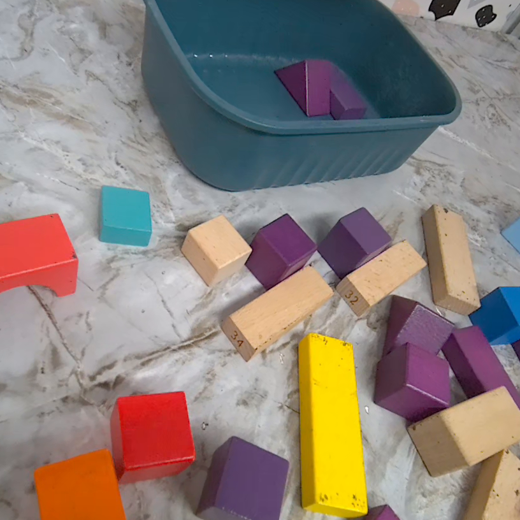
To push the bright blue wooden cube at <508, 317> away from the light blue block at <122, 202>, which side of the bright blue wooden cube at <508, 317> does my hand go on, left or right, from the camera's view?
left
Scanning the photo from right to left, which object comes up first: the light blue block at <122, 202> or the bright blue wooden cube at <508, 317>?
the bright blue wooden cube
